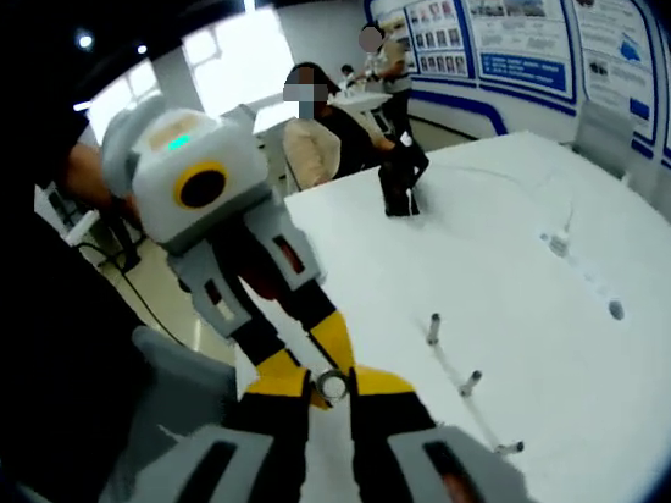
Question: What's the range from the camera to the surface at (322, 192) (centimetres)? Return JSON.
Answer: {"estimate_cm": 68.4}

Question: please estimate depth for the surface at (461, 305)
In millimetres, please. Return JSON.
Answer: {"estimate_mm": 333}

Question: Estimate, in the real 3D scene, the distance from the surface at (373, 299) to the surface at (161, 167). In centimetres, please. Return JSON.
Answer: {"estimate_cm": 34.3}

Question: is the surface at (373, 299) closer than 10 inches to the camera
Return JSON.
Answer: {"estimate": false}

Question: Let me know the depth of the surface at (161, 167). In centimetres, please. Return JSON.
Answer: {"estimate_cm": 8.3}

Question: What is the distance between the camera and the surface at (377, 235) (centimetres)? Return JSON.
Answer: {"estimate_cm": 49.4}

